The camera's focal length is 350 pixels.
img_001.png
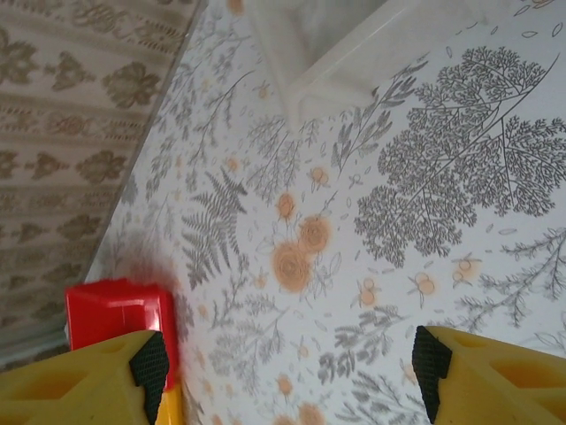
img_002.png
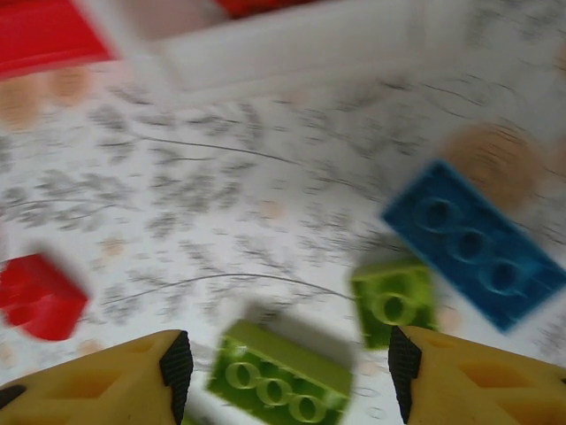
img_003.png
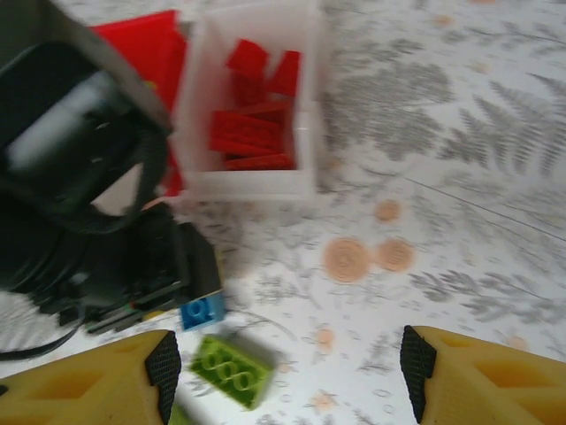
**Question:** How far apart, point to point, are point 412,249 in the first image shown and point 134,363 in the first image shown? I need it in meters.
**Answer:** 0.208 m

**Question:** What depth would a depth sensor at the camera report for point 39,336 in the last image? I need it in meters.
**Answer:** 0.358 m

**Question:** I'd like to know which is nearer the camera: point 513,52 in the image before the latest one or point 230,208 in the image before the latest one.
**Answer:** point 513,52 in the image before the latest one

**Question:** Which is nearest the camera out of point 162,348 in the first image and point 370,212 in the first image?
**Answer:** point 162,348 in the first image

